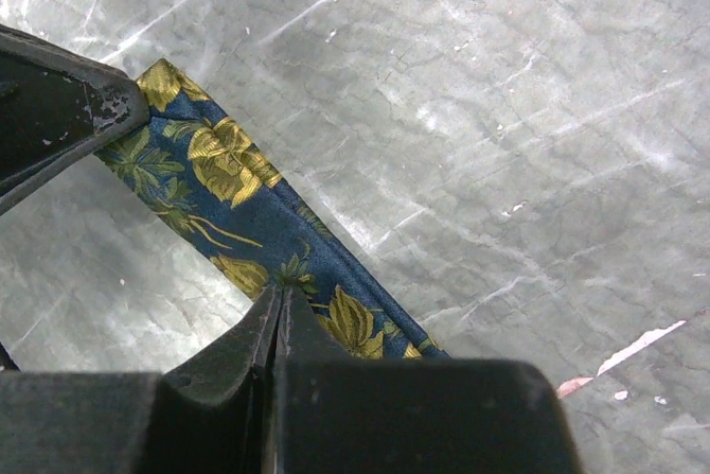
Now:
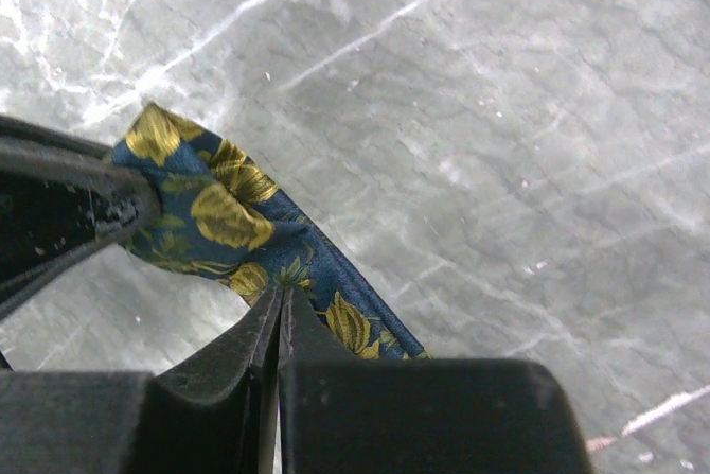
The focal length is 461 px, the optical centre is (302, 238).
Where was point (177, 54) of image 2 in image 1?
[158, 13]
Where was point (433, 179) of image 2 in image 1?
[411, 126]
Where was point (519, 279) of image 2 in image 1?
[496, 222]
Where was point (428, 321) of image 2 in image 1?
[408, 270]
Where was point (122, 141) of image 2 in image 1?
moved
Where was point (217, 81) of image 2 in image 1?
[198, 37]
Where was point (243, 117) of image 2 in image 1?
[223, 72]
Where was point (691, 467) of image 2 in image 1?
[664, 402]
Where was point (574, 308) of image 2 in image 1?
[550, 249]
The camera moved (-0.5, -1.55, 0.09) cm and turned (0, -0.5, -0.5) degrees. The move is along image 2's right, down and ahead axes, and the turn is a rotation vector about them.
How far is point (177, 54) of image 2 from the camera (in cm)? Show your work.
In image 1: (158, 13)
Lens distortion: small
Corrected for the turn = (158, 13) rotated by (0, 0.5, 0.5) degrees = (164, 12)
Disparity in y = 12 − 54 = -42 px
Pixels from centre = 12 − 238 = -226 px
Depth = (focal length × move down − pixels from centre × move ahead) / disparity = (461 × (-1.55) − (-226) × 0.09) / (-42) = (-714.55 − (-20.34)) / (-42) = -694.21 / (-42) = 16.5 cm
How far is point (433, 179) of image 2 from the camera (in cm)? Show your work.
In image 1: (411, 126)
Lens distortion: small
Corrected for the turn = (411, 126) rotated by (0, 0.5, 0.5) degrees = (416, 127)
Disparity in y = 127 − 179 = -52 px
Pixels from centre = 127 − 238 = -111 px
Depth = (focal length × move down − pixels from centre × move ahead) / disparity = (461 × (-1.55) − (-111) × 0.09) / (-52) = (-714.55 − (-9.99)) / (-52) = -704.56 / (-52) = 13.5 cm
